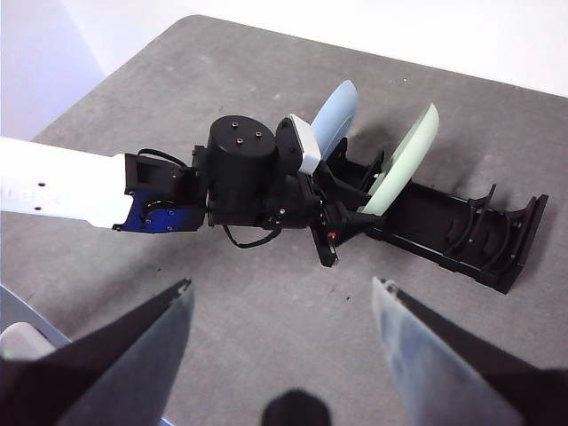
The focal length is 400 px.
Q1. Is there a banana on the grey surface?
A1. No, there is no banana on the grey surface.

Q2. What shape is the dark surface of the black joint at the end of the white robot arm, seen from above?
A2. Round, like a cylinder

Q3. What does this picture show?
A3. A robot arm with a black gripper reaches toward a pale green plate and a light blue plate standing in a black rack on a grey surface.

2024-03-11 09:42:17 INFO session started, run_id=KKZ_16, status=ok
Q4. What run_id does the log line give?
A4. The run_id is KKZ_16.

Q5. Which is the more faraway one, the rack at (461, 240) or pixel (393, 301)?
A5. My answer is the rack at (461, 240).

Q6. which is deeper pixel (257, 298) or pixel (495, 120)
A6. pixel (495, 120)

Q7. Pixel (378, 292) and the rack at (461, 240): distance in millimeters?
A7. The distance is about 485 mm.

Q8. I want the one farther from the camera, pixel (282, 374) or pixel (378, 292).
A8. pixel (282, 374)

